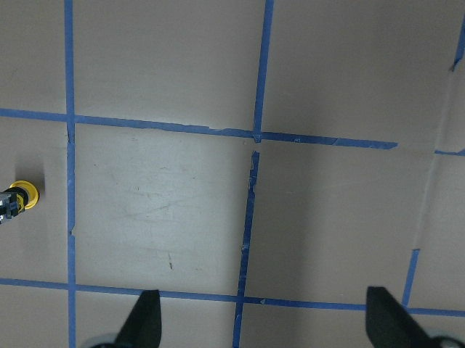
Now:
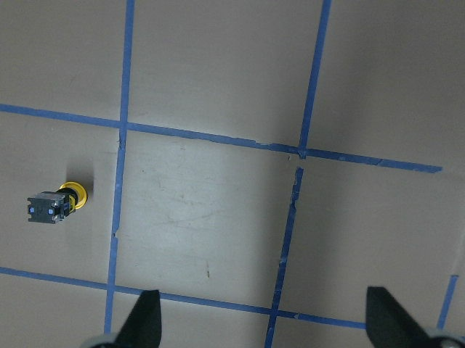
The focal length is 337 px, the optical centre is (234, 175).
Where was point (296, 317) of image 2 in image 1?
[262, 302]
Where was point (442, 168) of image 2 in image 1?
[397, 144]
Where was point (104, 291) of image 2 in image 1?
[66, 291]
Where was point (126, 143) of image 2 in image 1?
[75, 137]
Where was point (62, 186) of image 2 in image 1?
[11, 186]
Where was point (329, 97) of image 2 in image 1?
[280, 78]
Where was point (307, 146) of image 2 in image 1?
[262, 130]
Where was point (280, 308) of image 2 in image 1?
[245, 295]
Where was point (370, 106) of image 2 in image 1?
[322, 86]
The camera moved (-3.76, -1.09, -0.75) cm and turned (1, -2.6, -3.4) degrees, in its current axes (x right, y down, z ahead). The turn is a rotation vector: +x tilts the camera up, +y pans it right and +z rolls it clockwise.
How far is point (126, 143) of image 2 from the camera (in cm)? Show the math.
In image 1: (75, 137)
Lens distortion: small
Without the rotation = (75, 137) rotated by (-1, 2.6, 3.4) degrees = (96, 135)
Parallax in x = 96 − 126 = -30 px
Pixels from centre = 96 − 234 = -138 px
Depth = (focal length × move right − pixels from centre × move ahead) ÷ parallax = (337 × (-3.76) − (-138) × (-0.75)) ÷ (-30) = (-1267.12 − 103.5) ÷ (-30) = -1370.62 ÷ (-30) = 45.7 cm
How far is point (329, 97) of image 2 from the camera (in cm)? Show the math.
In image 1: (280, 78)
Lens distortion: small
Without the rotation = (280, 78) rotated by (-1, 2.6, 3.4) degrees = (301, 87)
Parallax in x = 301 − 329 = -28 px
Pixels from centre = 301 − 234 = 67 px
Depth = (focal length × move right − pixels from centre × move ahead) ÷ parallax = (337 × (-3.76) − 67 × (-0.75)) ÷ (-28) = (-1267.12 − (-50.25)) ÷ (-28) = -1216.87 ÷ (-28) = 43.5 cm
